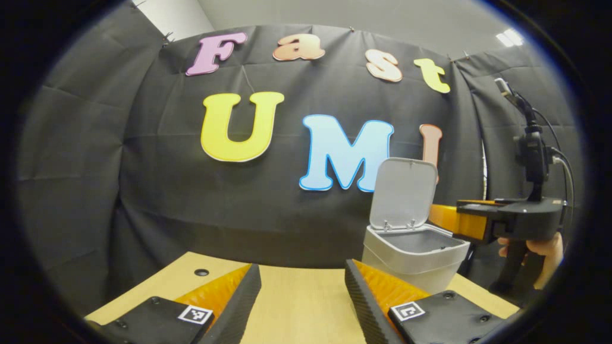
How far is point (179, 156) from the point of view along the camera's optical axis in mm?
692

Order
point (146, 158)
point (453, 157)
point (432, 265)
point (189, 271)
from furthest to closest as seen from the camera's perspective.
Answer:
point (453, 157), point (146, 158), point (189, 271), point (432, 265)

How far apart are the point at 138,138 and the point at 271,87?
731mm

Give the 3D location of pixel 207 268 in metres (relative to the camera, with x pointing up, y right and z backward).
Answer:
(-0.422, -0.378, -0.574)

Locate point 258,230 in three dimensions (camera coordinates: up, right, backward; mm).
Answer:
(-268, -191, -715)

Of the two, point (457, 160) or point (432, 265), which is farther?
point (457, 160)

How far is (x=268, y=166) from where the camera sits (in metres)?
0.727

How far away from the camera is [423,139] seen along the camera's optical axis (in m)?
0.808

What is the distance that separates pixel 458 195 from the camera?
816mm

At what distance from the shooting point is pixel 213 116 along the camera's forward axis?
71.2 centimetres

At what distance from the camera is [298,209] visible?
73.2 cm

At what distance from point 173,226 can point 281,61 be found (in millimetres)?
1010

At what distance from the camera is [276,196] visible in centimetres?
72.6

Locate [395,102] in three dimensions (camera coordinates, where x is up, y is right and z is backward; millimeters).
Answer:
(388, 435, -799)

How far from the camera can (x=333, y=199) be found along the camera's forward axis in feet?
2.445

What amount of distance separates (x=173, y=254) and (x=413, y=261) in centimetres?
96.2

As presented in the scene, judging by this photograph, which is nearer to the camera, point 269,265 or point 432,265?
point 432,265

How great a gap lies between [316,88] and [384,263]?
77.9 centimetres

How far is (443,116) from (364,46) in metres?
0.624

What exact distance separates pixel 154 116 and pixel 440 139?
4.822ft

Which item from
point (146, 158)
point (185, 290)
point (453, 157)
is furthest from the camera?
point (453, 157)

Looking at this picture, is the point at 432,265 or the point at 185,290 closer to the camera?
the point at 432,265

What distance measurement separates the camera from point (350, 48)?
795 millimetres
